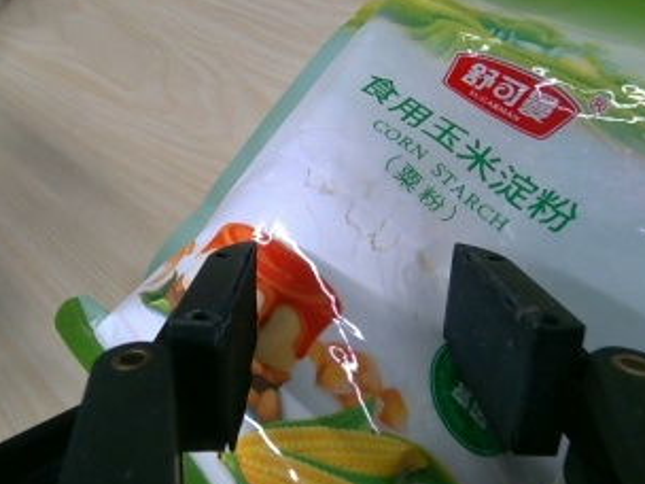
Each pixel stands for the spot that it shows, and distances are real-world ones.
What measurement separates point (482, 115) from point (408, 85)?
24 millimetres

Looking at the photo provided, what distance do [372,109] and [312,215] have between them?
4.2 cm

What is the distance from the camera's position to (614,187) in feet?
0.412

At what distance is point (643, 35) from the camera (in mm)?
143

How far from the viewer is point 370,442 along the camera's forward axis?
0.270 feet

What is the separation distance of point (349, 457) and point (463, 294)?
36mm

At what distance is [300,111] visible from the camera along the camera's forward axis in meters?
0.144

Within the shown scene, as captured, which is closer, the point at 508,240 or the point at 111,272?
the point at 508,240

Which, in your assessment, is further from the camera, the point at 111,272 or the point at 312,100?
the point at 111,272

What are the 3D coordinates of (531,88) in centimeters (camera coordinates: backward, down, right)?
(-14.1, -4.6, 6.3)

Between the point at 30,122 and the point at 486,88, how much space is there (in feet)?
0.777

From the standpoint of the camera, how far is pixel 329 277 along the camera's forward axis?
109mm

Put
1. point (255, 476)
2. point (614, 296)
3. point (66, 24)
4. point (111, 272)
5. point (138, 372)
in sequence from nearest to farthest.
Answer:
point (138, 372) < point (255, 476) < point (614, 296) < point (111, 272) < point (66, 24)

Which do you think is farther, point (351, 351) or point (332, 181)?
point (332, 181)

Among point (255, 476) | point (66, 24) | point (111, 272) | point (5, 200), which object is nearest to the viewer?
point (255, 476)

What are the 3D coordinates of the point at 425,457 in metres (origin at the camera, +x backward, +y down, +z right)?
(-0.083, 0.039, 0.019)

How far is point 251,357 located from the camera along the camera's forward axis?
0.283 ft

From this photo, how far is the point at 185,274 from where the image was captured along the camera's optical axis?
4.40 inches

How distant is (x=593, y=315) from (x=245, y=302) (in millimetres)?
77

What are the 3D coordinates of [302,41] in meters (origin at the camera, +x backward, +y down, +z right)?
(-0.203, -0.088, -0.009)

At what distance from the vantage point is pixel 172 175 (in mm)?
201

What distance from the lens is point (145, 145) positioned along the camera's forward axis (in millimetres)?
213

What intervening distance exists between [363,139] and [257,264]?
5.5 centimetres
